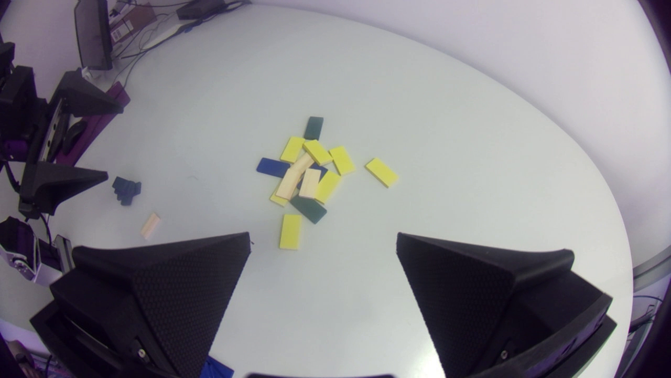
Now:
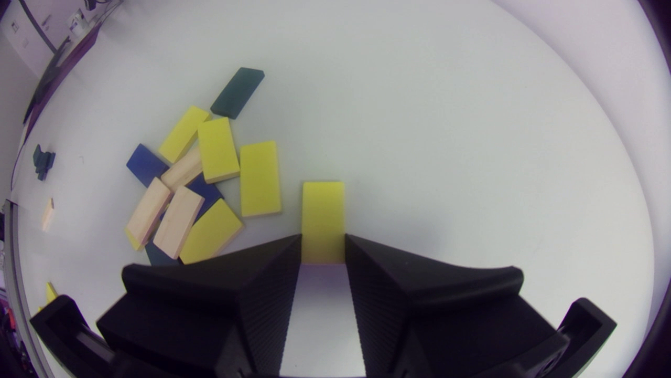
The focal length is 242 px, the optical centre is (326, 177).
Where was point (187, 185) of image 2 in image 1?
[310, 167]
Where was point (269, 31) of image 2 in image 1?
[313, 95]
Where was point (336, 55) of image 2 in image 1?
[354, 106]
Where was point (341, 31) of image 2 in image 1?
[351, 93]
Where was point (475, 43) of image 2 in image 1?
[418, 84]
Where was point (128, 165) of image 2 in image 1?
[257, 169]
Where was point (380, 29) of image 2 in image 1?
[369, 89]
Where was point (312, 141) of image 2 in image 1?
[357, 144]
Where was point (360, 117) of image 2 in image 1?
[373, 132]
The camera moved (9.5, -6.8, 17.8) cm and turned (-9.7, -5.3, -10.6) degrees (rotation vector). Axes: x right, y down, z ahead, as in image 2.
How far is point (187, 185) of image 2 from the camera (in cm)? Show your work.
In image 1: (310, 167)
Lens distortion: too large to triangulate
Depth by eye ≈ 12.8 cm
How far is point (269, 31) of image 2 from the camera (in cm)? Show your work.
In image 1: (313, 95)
Lens distortion: too large to triangulate
Depth by eye ≈ 18.0 cm
